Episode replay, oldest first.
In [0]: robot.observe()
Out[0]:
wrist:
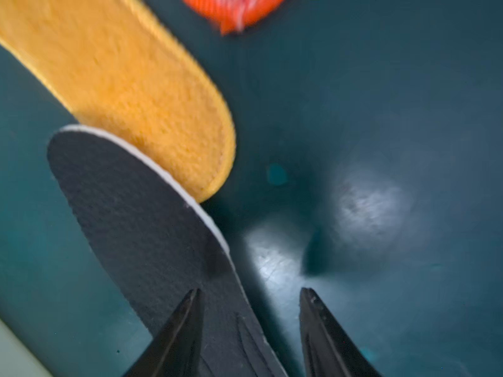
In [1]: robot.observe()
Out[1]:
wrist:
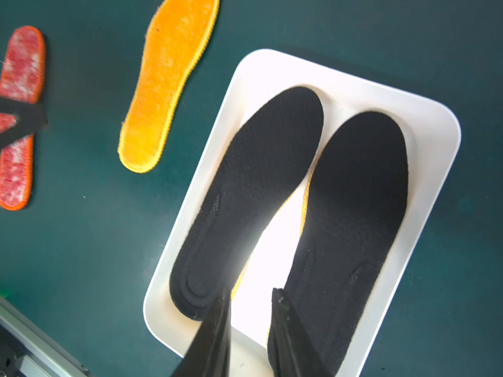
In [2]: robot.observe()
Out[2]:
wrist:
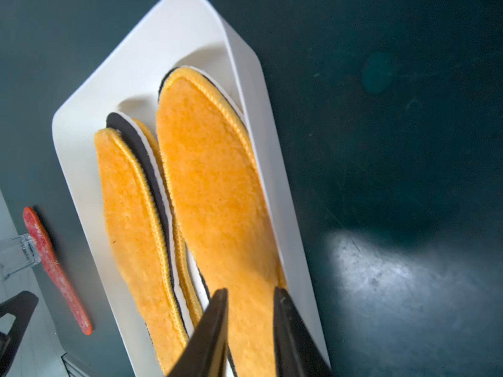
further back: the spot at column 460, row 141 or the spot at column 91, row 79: the spot at column 91, row 79
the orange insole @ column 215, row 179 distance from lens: 103 millimeters
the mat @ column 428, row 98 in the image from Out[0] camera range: 81 millimeters
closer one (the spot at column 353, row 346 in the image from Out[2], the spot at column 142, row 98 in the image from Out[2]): the spot at column 353, row 346 in the image from Out[2]
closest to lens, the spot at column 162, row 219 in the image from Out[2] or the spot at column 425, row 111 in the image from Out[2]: the spot at column 425, row 111 in the image from Out[2]
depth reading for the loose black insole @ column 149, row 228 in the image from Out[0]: 107 millimeters
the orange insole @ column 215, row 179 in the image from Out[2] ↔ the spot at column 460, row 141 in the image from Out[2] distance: 101 millimeters
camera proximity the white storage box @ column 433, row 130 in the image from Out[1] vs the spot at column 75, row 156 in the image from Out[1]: the white storage box @ column 433, row 130 in the image from Out[1]
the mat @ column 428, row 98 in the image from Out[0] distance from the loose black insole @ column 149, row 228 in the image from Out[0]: 131 millimeters
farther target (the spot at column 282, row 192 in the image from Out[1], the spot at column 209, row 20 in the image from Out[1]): the spot at column 209, row 20 in the image from Out[1]
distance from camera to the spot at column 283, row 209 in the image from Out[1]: 218 millimeters
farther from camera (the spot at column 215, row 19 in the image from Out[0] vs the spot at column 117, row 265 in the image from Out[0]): the spot at column 117, row 265 in the image from Out[0]
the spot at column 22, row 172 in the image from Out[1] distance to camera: 282 millimeters
